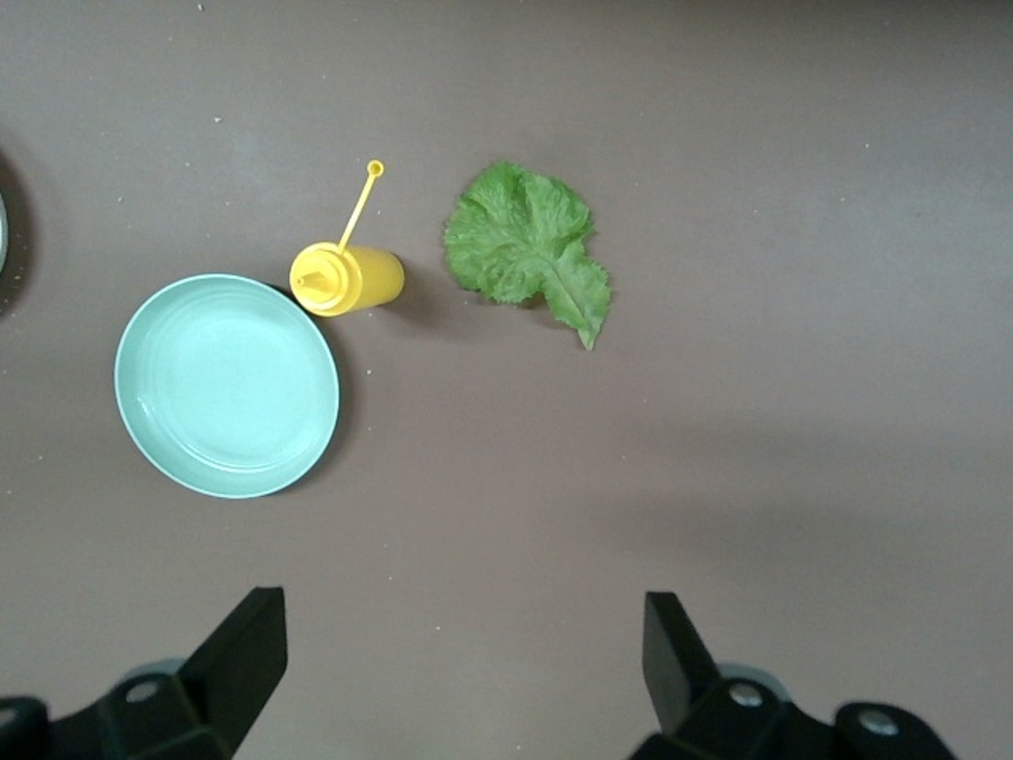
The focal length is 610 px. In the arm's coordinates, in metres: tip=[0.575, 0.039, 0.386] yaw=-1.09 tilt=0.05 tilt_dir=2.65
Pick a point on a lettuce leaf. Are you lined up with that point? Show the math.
Lettuce leaf: at (518, 225)
Going straight down, the gripper lands at: (511, 387)
Offset right in the image ~ 0.007 m
Offset up in the image ~ 0.139 m
Image right, in the arm's axes = (cos(yaw), sin(yaw)) = (cos(-1.09), sin(-1.09)) = (0.462, -0.887)
Image up, in the arm's axes = (-sin(yaw), cos(yaw)) = (0.887, 0.462)
Move = offset right * image right + offset up * image up = 0.007 * (0.462, -0.887) + 0.139 * (0.887, 0.462) = (0.127, 0.058) m
Goal = tip + move = (0.575, 0.039) + (0.127, 0.058) = (0.702, 0.097) m
Distance to move = sqrt(0.127**2 + 0.058**2) = 0.140 m
Lined up (within 0.02 m)? 0.140 >= 0.02, so no
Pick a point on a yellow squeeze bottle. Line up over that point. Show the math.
Yellow squeeze bottle: at (336, 277)
Going straight down, the gripper lands at: (511, 387)
Offset right in the image ~ -0.104 m
Offset up in the image ~ 0.094 m
Image right, in the arm's axes = (cos(yaw), sin(yaw)) = (cos(-1.09), sin(-1.09)) = (0.462, -0.887)
Image up, in the arm's axes = (-sin(yaw), cos(yaw)) = (0.887, 0.462)
Move = offset right * image right + offset up * image up = -0.104 * (0.462, -0.887) + 0.094 * (0.887, 0.462) = (0.035, 0.136) m
Goal = tip + move = (0.575, 0.039) + (0.035, 0.136) = (0.610, 0.175) m
Distance to move = sqrt(0.035**2 + 0.136**2) = 0.140 m
Already lined up (within 0.02 m)? 0.140 >= 0.02, so no
